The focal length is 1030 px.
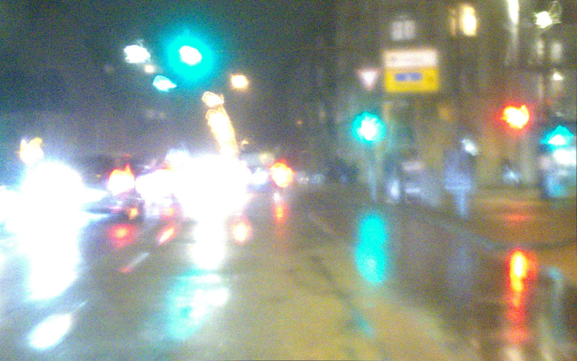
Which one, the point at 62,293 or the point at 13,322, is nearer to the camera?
the point at 13,322

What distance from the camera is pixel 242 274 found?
1380 centimetres

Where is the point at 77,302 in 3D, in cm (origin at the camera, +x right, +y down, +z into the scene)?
(-227, 136, 1123)

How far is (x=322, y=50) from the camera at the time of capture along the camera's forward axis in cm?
3597

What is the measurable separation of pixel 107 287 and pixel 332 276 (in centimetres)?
289

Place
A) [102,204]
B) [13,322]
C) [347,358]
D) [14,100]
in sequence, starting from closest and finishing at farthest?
[347,358] < [13,322] < [102,204] < [14,100]

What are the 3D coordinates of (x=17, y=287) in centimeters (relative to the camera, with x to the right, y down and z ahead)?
(-340, 139, 1303)

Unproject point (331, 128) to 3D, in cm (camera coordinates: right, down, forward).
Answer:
(155, -167, 3587)

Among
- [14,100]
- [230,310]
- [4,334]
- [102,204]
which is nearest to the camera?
[4,334]

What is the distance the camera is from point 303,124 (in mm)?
36037

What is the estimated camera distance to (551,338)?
8.62 metres

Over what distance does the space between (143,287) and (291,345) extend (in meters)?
4.27

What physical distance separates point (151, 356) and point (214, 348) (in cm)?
51

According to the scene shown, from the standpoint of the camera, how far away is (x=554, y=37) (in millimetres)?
63535

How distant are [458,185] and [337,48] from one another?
528 inches

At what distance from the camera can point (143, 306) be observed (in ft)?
36.0

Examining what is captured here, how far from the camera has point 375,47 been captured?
35.7 m

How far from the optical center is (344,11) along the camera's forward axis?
116ft

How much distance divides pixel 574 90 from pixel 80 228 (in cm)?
4325

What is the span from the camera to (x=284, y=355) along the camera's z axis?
784 cm

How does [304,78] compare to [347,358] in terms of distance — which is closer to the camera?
[347,358]

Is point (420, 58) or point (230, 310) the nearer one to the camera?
point (230, 310)

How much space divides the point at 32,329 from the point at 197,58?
95.6 feet
